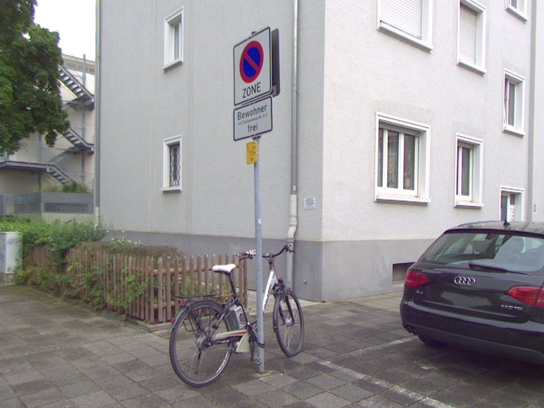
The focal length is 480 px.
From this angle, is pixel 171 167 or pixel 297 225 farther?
pixel 171 167

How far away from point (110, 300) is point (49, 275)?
8.39 ft

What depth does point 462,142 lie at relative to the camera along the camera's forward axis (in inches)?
453

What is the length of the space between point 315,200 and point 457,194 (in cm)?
435

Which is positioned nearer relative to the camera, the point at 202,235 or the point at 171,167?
the point at 202,235

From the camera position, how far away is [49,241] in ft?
28.0

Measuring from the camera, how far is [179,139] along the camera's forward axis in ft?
39.1

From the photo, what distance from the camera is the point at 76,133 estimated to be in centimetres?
3142

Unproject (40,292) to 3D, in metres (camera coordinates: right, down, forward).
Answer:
(-4.29, 1.58, 8.65)

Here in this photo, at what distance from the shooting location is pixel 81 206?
22089 millimetres

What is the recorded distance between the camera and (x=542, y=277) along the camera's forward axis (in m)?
4.01

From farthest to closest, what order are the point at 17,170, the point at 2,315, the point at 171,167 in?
1. the point at 17,170
2. the point at 171,167
3. the point at 2,315

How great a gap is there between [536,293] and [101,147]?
14.1 meters

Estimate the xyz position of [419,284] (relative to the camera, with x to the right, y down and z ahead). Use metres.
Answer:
(1.47, 0.78, 4.80)

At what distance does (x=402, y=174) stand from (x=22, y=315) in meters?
7.33

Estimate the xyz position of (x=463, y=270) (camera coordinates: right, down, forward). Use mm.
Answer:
(1775, 599, 4445)

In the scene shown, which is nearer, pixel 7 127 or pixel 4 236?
pixel 4 236

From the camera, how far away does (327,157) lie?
812cm

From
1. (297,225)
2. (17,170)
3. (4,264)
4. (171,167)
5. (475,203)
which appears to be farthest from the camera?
(17,170)

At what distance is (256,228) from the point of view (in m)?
9.37

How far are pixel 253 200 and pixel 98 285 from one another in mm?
3497

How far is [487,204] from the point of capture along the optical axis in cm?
1185

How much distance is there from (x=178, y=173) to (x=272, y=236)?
424 cm
